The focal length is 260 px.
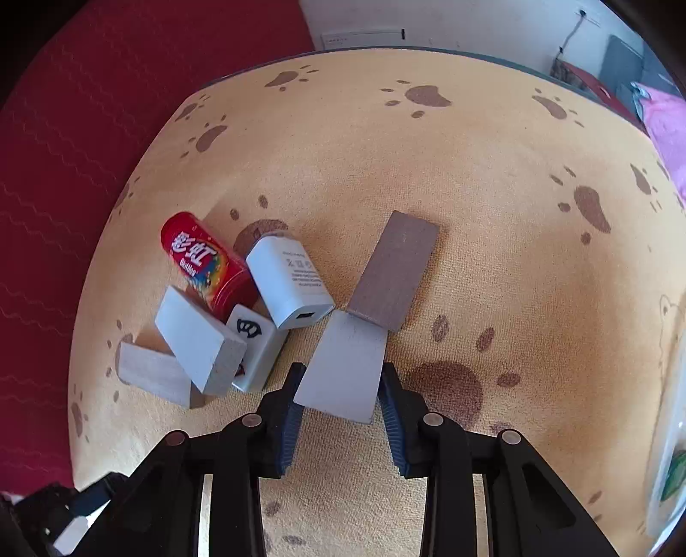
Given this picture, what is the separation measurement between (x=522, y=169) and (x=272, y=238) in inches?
6.89

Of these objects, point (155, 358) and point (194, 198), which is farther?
point (194, 198)

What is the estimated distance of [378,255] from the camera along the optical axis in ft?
0.419

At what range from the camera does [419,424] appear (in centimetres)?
7.8

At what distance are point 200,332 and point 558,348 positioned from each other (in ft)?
0.619

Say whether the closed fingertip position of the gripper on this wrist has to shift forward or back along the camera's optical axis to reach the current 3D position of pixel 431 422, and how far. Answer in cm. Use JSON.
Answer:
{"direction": "back", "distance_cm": 5.3}

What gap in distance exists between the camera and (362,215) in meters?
0.151

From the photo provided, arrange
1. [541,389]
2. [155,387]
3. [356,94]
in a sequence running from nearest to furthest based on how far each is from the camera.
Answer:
[541,389], [155,387], [356,94]

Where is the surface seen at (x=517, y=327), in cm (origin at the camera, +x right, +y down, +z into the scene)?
(9.2, 1.3, 11.8)

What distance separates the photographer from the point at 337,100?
18.8 centimetres

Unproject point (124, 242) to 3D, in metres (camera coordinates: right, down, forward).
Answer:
(-0.232, -0.063, 0.202)

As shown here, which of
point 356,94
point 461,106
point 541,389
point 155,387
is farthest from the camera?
point 356,94

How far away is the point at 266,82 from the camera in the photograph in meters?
0.230

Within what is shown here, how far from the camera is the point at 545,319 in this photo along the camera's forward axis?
11.6cm

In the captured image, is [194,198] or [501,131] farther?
[194,198]

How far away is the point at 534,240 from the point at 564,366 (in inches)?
3.01

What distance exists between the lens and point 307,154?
0.569ft

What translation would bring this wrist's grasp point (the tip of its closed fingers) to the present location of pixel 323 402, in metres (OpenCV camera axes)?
(-0.009, 0.000, -0.038)

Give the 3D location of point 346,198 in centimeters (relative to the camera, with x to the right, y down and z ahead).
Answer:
(0.1, -6.5, 15.6)

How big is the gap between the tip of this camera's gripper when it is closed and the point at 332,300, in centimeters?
3.8

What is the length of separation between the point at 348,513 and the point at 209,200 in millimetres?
238

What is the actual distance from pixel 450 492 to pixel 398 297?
0.087m

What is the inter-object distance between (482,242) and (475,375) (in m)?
0.074

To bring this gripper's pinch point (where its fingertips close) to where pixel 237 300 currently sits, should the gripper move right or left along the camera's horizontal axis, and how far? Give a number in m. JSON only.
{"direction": "left", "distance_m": 0.057}

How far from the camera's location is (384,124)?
6.63 inches

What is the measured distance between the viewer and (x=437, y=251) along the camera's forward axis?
137 mm
